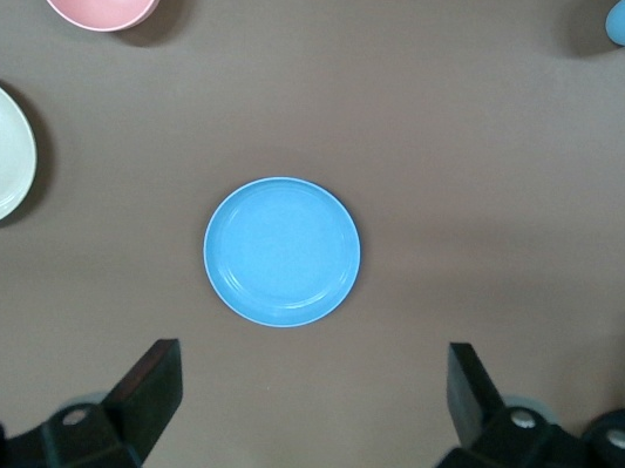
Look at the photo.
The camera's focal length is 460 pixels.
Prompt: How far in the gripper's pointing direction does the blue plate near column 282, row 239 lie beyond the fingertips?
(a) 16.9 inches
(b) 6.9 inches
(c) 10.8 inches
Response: a

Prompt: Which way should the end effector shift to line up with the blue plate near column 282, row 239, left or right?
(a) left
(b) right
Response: a

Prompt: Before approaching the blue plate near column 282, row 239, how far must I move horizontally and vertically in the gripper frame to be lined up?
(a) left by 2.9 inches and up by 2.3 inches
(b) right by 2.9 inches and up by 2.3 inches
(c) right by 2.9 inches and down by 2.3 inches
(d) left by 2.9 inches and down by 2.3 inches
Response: d

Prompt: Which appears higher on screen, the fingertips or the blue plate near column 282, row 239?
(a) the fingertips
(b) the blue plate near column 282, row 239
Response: b

